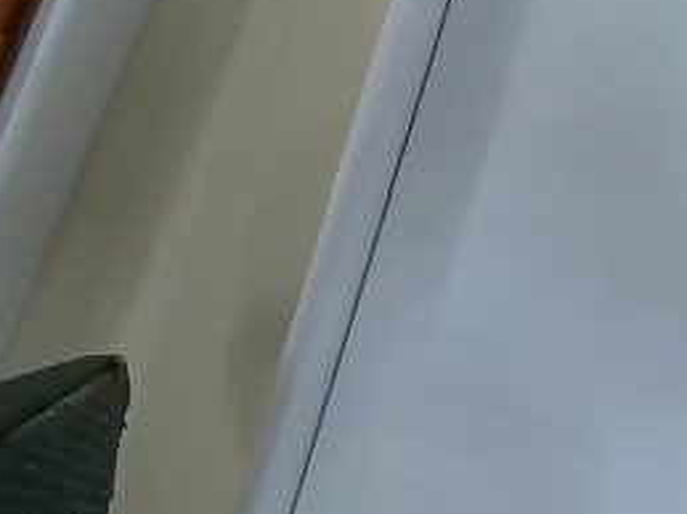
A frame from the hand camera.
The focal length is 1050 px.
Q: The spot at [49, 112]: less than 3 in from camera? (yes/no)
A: No
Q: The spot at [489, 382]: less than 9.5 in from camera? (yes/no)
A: Yes
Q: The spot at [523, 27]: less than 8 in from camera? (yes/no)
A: Yes
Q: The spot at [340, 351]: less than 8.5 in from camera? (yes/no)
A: Yes
